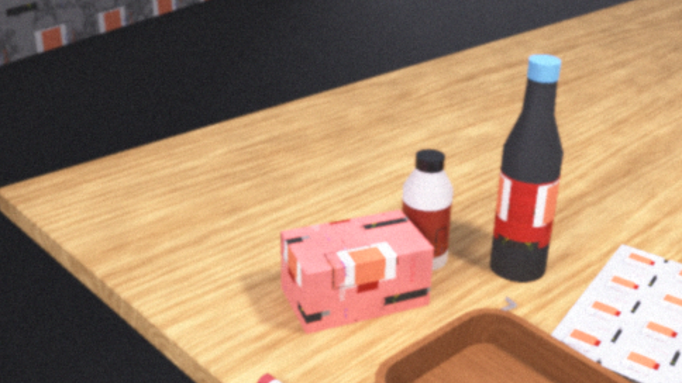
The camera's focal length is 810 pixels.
From where the picture was taken, the book at 655,327 is about 72.6 centimetres away.
The camera is separated from the bottle at 529,179 by 77.0 centimetres.
The box at 355,269 sits 73.8 centimetres from the camera.
The image puts the point at 231,271 at a depth of 84.4 centimetres.
By my estimate, the point at 517,142 is 76.7 centimetres from the camera.
The segment joining the box at 355,269 and the bottle at 529,179 has a length of 18.9 centimetres.
Measured in 3D, the distance from the point at 7,323 to the book at 655,327 is 175.4 centimetres.
The vector from the point at 231,271 to the point at 385,287 has a length of 17.3 centimetres.
